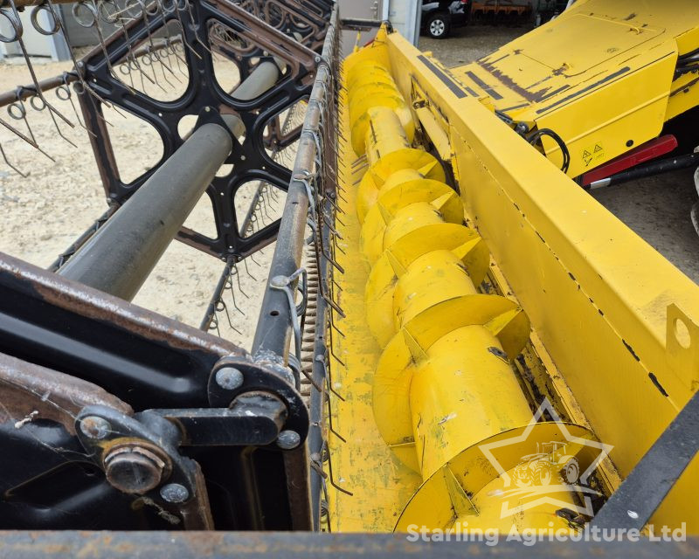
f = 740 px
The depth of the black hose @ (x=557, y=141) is 10 feet.
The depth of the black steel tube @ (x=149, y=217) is 8 feet.
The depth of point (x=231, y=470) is 4 feet.
